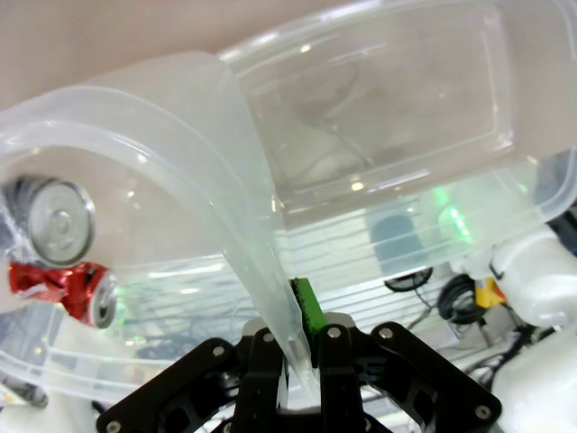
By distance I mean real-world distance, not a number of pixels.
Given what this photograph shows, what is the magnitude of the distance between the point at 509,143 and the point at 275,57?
0.262 m

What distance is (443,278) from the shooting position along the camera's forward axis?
60.5 cm

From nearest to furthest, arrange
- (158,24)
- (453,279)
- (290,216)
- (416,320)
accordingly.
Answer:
(158,24)
(290,216)
(453,279)
(416,320)

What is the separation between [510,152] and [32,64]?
1.699ft

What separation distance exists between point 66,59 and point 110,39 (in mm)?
55

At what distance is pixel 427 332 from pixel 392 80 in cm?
63.7

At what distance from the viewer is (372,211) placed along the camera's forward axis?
0.343 m

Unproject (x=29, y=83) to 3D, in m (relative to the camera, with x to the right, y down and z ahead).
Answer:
(-0.269, -0.145, 0.238)

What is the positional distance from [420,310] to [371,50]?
1.916 ft

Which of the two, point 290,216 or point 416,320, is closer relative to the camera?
point 290,216

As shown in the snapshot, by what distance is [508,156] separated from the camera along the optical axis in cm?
30.3

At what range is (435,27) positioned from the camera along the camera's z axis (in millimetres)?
230

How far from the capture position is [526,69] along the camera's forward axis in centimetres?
24.4

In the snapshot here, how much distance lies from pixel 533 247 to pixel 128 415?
43.6cm

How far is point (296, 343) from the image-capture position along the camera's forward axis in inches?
4.32

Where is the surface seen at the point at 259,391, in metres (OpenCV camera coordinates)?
(-0.008, 0.047, 0.083)

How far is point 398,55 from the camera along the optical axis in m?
0.247

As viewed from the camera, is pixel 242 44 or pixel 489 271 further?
pixel 489 271

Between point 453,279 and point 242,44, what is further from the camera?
point 453,279

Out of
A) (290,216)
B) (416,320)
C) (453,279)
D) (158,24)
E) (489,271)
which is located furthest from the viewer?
(416,320)

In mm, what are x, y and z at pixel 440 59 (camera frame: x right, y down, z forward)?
(137, -147, 248)

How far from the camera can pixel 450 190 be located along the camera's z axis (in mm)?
329

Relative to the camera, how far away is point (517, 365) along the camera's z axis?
0.278m
